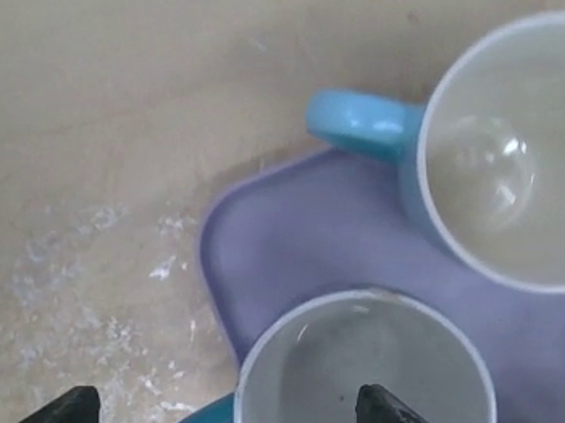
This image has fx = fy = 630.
> Which way is the lavender tray @ [315, 225] from the gripper, left or right?
right
> How far is the lavender tray @ [315, 225] in front of your fingers, counting only the gripper's forward direction in inches?
5.5 inches
